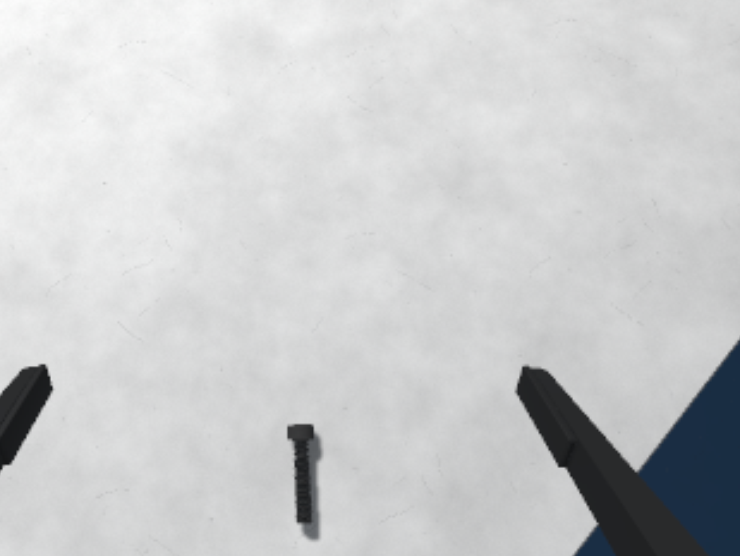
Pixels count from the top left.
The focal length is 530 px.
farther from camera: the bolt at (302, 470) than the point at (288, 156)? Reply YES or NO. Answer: NO
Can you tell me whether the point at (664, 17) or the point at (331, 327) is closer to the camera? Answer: point at (331, 327)
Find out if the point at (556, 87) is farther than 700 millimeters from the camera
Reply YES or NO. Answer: NO
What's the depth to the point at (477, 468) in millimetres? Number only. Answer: 324
